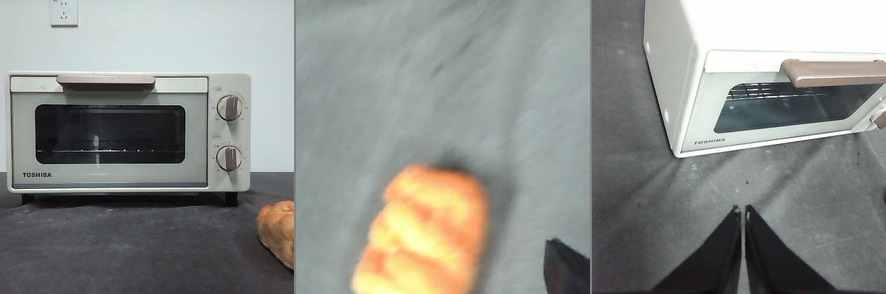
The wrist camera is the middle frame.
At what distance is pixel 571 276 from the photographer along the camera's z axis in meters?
0.109

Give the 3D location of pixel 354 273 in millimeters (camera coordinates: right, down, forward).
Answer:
(-52, 74, 305)

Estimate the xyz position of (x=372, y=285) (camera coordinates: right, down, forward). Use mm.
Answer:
(-34, 68, 258)

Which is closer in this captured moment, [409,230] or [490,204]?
[409,230]

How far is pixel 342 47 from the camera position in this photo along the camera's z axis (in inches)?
13.97

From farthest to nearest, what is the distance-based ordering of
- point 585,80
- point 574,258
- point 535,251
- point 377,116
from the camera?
point 377,116 → point 585,80 → point 535,251 → point 574,258

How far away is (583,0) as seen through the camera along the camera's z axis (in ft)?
1.064

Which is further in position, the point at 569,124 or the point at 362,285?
the point at 569,124

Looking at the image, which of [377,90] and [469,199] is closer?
[469,199]

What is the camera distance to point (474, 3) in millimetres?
341

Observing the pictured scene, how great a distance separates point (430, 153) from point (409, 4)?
108 millimetres

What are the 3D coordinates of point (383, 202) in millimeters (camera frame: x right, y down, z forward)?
(-36, 33, 314)

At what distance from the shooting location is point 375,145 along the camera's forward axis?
326 millimetres

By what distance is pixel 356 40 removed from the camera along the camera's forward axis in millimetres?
354

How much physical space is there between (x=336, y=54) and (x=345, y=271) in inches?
5.72

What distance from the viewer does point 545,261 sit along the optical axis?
12.7 cm

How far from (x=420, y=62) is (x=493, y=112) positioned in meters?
0.059

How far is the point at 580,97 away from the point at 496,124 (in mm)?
48

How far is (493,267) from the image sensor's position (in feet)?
0.946

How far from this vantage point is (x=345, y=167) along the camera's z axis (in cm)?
32.7

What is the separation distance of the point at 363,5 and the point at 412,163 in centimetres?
12.3

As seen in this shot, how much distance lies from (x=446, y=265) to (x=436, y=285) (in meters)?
0.010

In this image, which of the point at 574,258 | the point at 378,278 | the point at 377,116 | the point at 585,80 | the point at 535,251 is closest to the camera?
the point at 574,258
